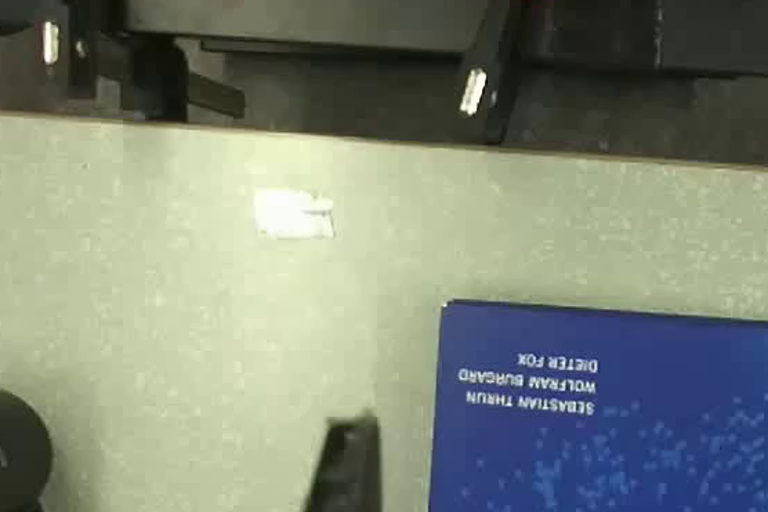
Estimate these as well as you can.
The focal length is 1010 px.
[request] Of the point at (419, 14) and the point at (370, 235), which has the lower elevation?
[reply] It's the point at (370, 235).
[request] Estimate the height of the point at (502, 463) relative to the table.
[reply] It's 3.5 cm up.
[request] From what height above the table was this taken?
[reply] The camera is at 49.5 cm.
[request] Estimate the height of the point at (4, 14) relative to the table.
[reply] Its height is 2.1 cm.
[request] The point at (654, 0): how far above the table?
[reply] It's 3.0 cm up.
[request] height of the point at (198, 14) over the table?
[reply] Its height is 1.9 cm.
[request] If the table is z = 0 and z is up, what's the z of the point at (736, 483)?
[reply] Its height is 3.4 cm.
